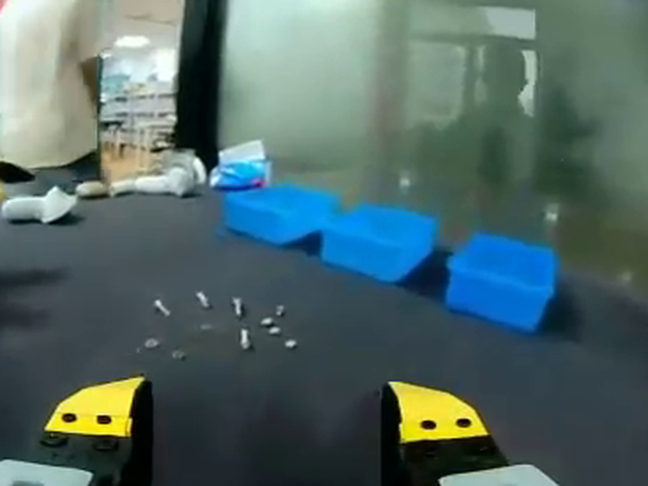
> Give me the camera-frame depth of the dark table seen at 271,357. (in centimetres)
28.1
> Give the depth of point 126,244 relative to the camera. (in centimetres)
45.5
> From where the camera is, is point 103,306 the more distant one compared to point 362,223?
no
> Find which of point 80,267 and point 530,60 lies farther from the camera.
point 530,60
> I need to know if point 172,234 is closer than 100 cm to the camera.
yes
